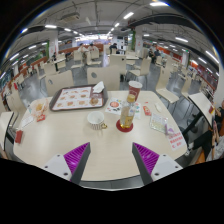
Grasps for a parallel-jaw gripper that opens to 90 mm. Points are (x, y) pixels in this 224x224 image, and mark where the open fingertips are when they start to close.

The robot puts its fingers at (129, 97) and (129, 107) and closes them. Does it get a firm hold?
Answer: Yes

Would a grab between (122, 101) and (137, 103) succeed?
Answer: Yes

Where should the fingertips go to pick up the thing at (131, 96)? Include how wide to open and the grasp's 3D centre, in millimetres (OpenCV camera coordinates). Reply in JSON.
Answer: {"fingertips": [[122, 101], [137, 103]], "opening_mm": 61, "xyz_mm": [70, -36, 339]}

